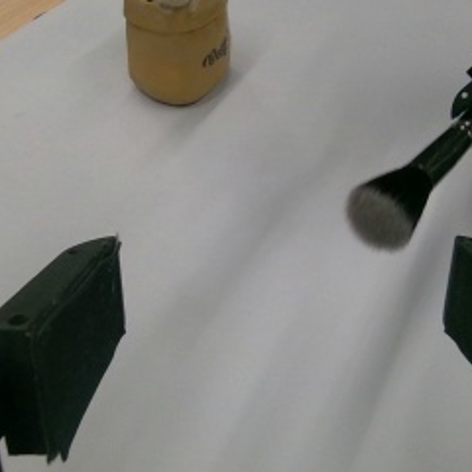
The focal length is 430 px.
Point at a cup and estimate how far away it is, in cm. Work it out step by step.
Pixel: (177, 46)
Opposite edges: (128, 53), (229, 53)
Size in pixels = 229 − 128 = 101 px
Physical size ≈ 7.5 cm
Depth = focal length × physical size ÷ size in pixels = 430 × 7.5 ÷ 101 = 31.9 cm
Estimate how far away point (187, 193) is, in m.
0.29
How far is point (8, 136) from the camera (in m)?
0.32
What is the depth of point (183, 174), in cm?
29.7
